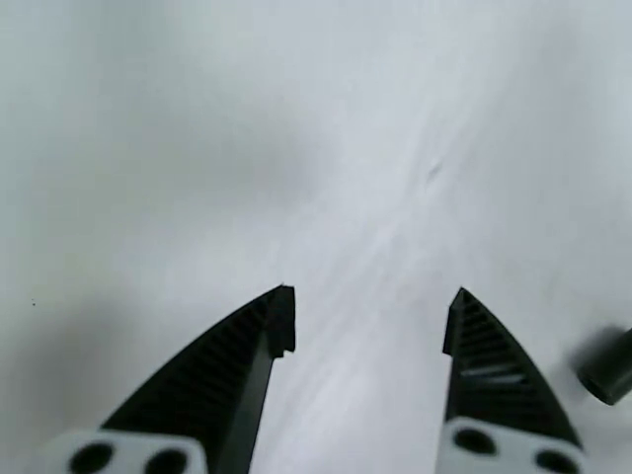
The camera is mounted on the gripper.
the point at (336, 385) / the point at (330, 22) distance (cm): 16.3
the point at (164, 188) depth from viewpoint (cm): 19.8
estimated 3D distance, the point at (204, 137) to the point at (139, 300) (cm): 7.7
